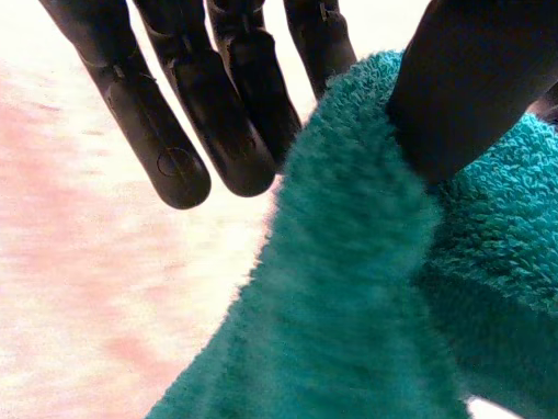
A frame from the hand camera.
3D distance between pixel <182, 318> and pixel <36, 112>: 329 millimetres.
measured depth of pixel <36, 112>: 546 millimetres.
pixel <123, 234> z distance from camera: 584 millimetres.
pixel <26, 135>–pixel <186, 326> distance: 321 millimetres.
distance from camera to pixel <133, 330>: 572 millimetres.
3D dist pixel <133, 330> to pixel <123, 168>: 217 millimetres.
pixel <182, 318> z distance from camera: 612 millimetres.
